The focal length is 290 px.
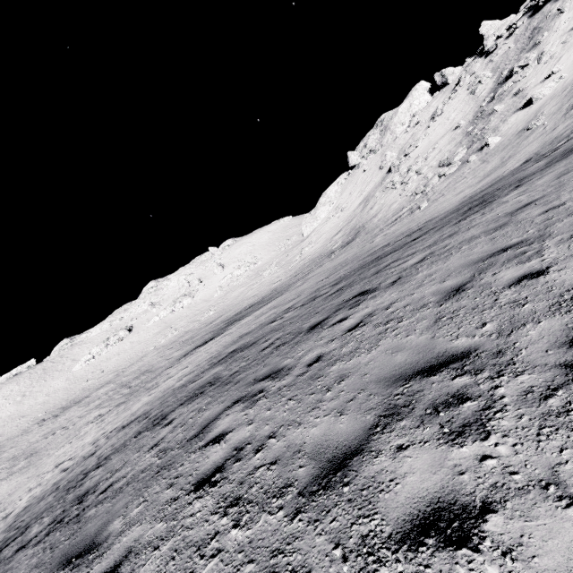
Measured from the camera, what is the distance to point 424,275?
748cm

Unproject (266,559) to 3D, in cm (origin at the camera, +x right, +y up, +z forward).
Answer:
(-17, -229, 241)

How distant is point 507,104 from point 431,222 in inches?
780

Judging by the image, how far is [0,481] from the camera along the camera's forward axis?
2683 cm

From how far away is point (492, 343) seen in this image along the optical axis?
3.42m

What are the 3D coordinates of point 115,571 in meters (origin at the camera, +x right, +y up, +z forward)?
(-2.04, -3.40, 3.42)

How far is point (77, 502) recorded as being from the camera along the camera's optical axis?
7.25m

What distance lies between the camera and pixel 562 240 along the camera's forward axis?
503 cm

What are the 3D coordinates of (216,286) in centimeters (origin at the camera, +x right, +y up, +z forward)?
(-1492, -10, 6081)

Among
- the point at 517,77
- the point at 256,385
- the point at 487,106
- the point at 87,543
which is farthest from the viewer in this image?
the point at 487,106

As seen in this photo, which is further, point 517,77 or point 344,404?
point 517,77

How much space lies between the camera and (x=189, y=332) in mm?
47688

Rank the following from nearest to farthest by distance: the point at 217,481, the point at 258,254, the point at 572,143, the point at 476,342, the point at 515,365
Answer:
the point at 515,365, the point at 476,342, the point at 217,481, the point at 572,143, the point at 258,254

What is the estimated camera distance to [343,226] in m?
44.7

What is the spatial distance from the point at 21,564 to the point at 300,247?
5060cm

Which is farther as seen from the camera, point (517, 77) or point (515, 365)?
point (517, 77)

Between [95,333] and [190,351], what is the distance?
5912cm

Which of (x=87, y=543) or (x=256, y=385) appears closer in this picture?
(x=87, y=543)

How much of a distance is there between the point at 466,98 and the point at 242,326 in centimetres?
3739

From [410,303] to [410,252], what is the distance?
19.8ft

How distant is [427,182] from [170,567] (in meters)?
33.9

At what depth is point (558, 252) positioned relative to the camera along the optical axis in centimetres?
470

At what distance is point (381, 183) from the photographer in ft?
137
